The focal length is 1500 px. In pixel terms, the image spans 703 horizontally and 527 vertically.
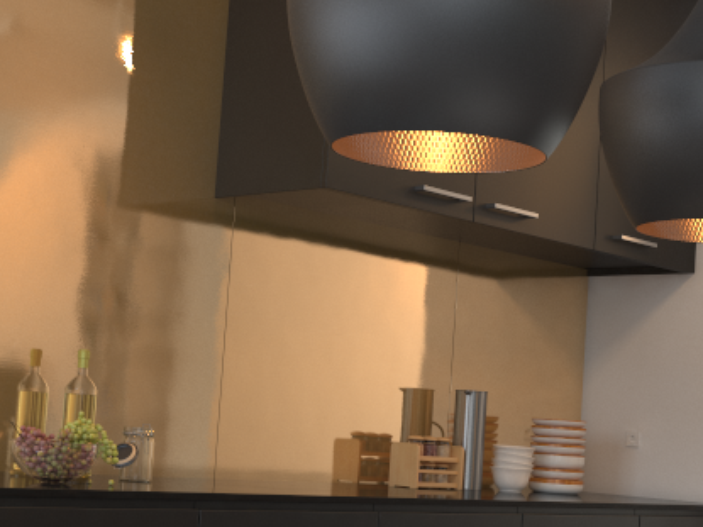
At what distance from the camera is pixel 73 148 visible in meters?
4.16

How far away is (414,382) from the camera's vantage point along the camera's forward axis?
16.9 ft

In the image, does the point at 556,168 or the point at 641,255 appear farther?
the point at 641,255

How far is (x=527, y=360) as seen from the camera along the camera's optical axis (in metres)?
5.62

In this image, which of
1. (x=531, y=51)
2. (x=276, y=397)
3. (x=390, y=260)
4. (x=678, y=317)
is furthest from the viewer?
(x=678, y=317)

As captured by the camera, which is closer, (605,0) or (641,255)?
(605,0)

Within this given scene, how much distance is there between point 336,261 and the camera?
16.1 feet

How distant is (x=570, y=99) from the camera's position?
1.83 meters

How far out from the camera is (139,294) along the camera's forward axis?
431 cm

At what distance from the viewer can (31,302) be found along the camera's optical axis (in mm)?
4040

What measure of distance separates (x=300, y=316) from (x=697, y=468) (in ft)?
5.56

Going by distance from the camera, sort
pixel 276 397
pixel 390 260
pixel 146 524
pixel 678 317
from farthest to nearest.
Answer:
1. pixel 678 317
2. pixel 390 260
3. pixel 276 397
4. pixel 146 524

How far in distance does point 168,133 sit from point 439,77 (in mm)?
2745

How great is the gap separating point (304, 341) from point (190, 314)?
478mm

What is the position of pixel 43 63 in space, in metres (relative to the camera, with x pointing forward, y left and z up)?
(4.09, 0.84, 0.54)

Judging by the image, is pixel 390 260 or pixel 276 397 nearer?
pixel 276 397

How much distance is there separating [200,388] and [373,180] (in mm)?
810

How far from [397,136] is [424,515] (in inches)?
87.7

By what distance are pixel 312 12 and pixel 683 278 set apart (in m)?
4.04

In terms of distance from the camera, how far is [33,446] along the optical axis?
11.3 ft

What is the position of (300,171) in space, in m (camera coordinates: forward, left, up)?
(4.27, 0.14, 0.26)

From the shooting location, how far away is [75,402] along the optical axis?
3.97 meters

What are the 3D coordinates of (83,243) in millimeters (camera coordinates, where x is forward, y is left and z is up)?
(4171, 746, 56)
